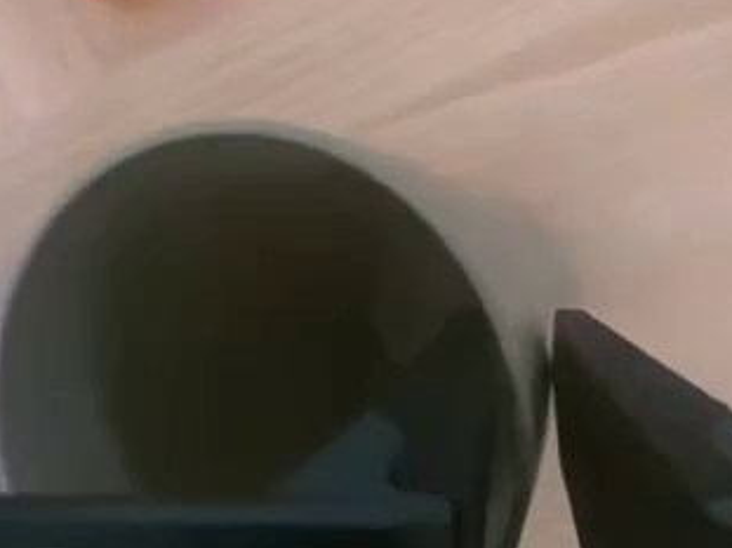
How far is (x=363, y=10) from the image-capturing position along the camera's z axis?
224mm

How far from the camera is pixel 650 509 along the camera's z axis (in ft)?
0.221

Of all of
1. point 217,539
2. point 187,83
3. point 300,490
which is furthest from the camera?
point 187,83

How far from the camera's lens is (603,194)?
8.28 inches

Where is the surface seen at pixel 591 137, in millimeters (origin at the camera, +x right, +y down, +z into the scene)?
(65, -39, 210)

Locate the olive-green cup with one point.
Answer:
(257,330)

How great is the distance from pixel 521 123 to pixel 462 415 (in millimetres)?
156

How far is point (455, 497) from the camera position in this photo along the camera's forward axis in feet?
0.206

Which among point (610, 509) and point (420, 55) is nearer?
point (610, 509)

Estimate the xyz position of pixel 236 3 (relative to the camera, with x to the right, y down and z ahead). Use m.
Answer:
(-0.062, -0.132, 0.370)

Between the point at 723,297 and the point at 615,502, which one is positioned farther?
the point at 723,297

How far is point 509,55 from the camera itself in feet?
0.704

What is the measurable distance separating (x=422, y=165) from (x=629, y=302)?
71mm

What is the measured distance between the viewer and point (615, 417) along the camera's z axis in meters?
0.075

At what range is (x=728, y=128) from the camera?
20.2 cm

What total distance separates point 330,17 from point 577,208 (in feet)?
0.305

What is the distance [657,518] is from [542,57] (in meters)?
0.171

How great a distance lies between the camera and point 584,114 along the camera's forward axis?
21.1cm
